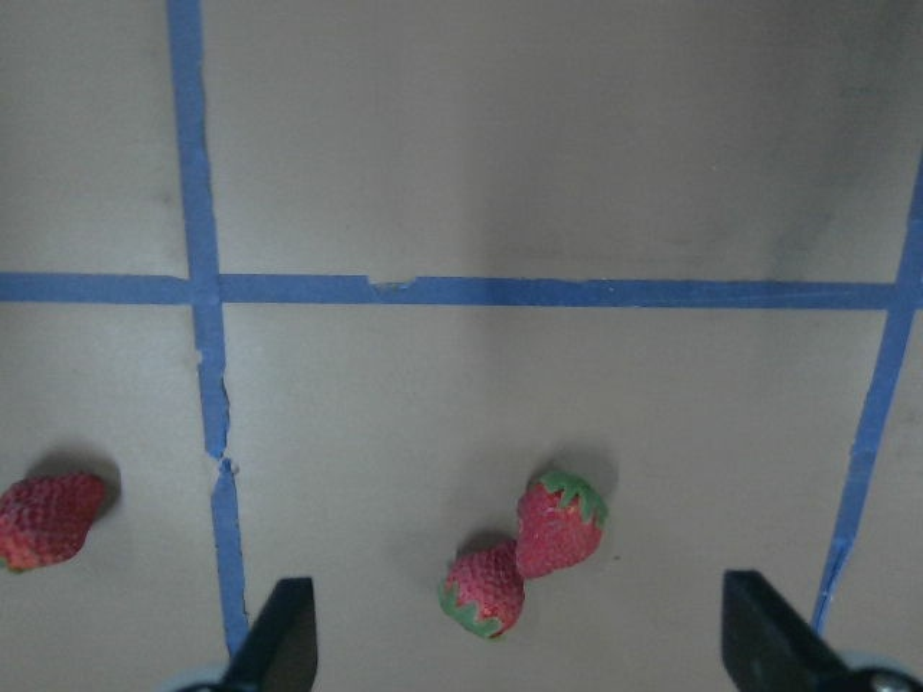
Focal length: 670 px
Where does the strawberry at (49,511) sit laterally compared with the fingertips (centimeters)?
15.1 to the left
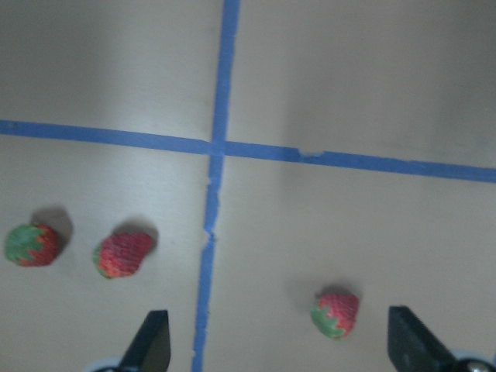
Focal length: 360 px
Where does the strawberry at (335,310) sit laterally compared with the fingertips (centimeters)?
4.7 to the right
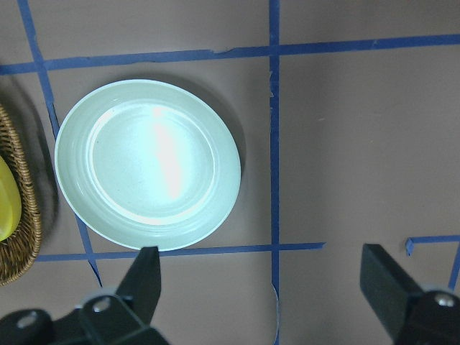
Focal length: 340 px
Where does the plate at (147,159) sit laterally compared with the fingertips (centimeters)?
11.4 to the left
